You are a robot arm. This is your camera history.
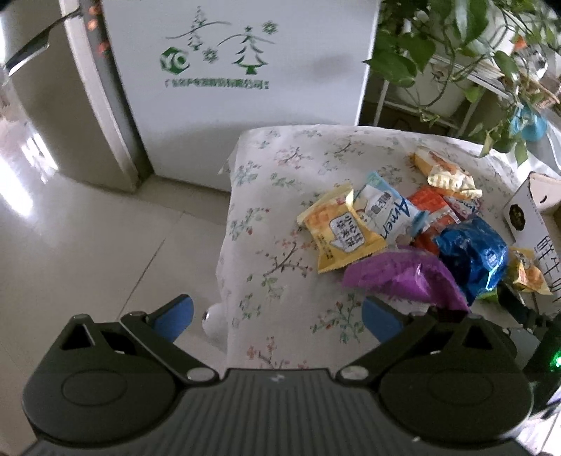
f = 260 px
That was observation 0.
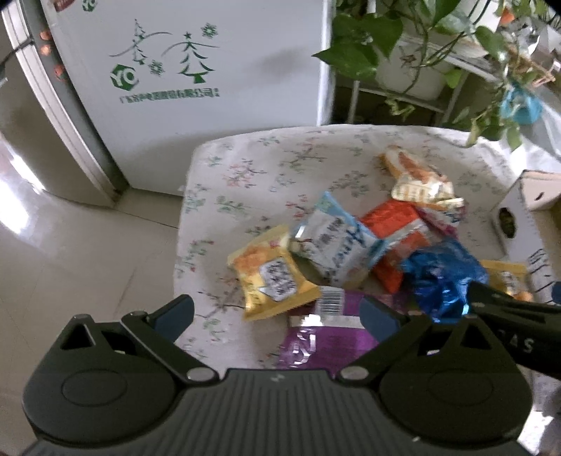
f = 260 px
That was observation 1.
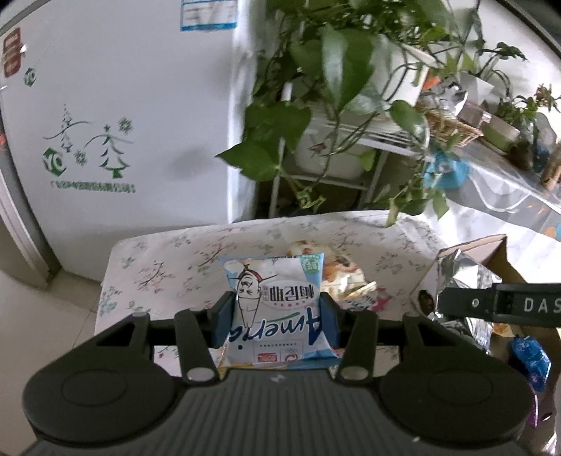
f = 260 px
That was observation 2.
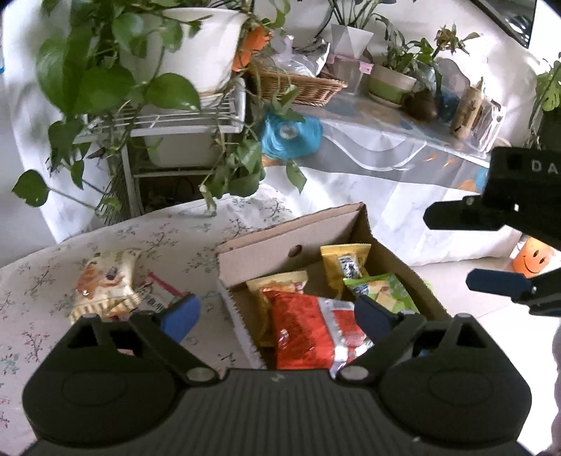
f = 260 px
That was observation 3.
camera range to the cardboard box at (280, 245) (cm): 27.4
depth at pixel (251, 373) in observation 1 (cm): 6.1
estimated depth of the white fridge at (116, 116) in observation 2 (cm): 27.4
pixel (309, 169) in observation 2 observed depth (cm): 63.7
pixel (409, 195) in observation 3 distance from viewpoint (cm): 54.6
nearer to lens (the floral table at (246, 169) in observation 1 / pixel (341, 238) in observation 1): pixel (341, 238) in observation 1
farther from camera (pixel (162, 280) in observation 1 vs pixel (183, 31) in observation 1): pixel (162, 280) in observation 1
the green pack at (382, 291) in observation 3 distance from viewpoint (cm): 26.1
